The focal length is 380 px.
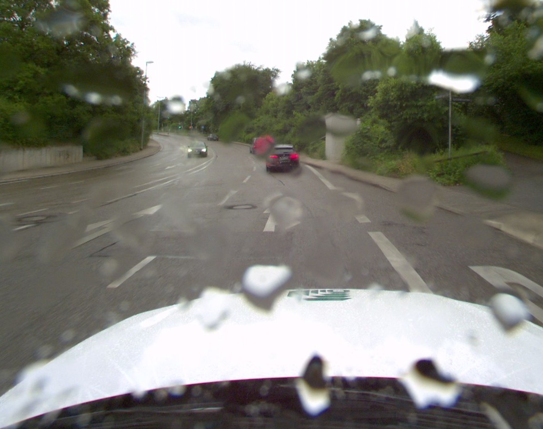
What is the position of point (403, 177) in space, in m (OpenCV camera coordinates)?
(5.58, -1.49, 15.47)

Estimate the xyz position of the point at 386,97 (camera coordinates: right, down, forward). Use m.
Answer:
(5.80, -5.72, 17.88)

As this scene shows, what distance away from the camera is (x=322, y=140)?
3625 cm

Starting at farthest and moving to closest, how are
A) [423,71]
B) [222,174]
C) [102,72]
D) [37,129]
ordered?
1. [102,72]
2. [37,129]
3. [222,174]
4. [423,71]

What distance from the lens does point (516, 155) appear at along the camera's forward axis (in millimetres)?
19664

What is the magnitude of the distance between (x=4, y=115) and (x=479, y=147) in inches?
940

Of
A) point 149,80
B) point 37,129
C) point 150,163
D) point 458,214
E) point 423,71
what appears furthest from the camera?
point 149,80

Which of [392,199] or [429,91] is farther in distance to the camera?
[429,91]

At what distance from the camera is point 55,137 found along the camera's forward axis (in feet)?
84.8

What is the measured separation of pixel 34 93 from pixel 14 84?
143 centimetres

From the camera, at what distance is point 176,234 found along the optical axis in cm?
700

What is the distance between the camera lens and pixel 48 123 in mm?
25181

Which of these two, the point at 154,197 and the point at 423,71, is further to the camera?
the point at 423,71

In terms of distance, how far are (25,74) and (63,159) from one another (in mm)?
6038

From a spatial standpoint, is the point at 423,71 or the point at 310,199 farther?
the point at 423,71

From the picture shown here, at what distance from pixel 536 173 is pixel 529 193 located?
4817 mm

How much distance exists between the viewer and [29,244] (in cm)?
670

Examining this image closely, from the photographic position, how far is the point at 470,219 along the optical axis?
772 cm

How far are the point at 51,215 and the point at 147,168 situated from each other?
15.9 meters

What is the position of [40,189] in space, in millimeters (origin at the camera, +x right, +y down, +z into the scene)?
(-8337, -1024, 15073)

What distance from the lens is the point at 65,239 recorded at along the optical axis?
22.6 feet

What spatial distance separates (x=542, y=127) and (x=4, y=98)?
112 feet

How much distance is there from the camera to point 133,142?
43068mm
